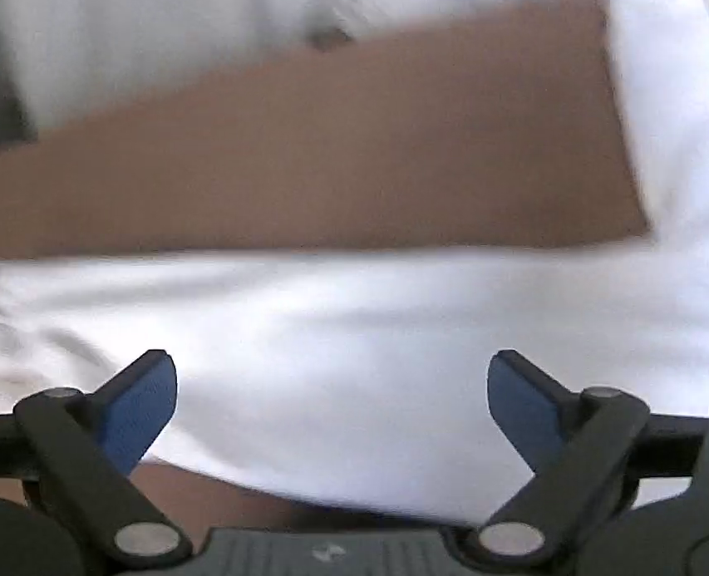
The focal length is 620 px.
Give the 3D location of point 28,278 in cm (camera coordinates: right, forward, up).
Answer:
(-23.7, 41.1, 0.4)

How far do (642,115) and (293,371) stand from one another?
1.171 ft

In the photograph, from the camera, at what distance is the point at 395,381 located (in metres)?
0.359

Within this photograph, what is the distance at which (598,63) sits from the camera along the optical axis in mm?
560

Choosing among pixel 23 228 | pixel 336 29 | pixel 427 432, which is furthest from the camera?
pixel 336 29

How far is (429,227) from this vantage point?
44.1cm

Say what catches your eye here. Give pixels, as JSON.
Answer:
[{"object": "white garment", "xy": [484, 334]}]

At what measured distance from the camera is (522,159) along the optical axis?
478 mm

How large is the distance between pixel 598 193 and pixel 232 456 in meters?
0.329

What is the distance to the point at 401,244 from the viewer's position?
0.432 meters

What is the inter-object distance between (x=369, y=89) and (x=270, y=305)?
0.257m

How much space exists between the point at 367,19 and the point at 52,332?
543mm

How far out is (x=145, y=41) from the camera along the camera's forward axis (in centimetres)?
72.5

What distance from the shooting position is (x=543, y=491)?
74 mm

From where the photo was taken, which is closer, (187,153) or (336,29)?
(187,153)

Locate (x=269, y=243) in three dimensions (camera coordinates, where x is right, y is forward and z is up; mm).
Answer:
(-60, 441, 32)

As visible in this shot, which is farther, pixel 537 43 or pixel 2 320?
pixel 537 43

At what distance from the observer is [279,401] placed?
0.353 metres
